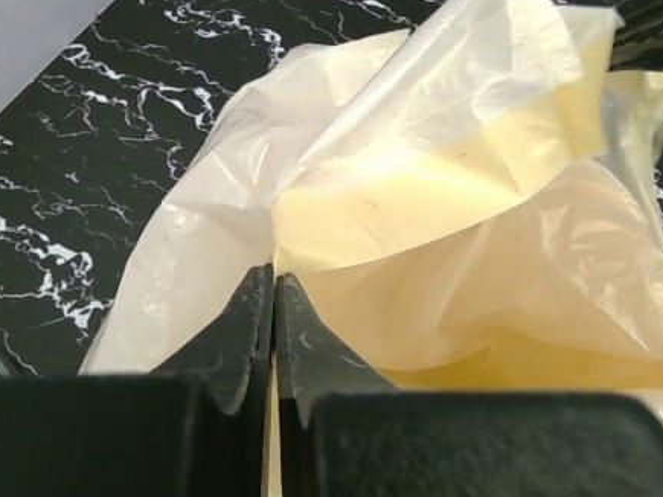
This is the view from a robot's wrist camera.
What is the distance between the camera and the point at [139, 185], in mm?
571 mm, roughly.
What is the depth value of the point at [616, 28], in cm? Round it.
It's roughly 19 cm from the lens.
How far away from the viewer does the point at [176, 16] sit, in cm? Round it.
Estimated at 67 cm.
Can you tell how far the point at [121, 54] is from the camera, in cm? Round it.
65 cm from the camera.
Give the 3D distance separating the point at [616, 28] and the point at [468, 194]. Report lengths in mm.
Just about 74 mm.
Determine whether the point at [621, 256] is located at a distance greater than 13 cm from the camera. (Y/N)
Y
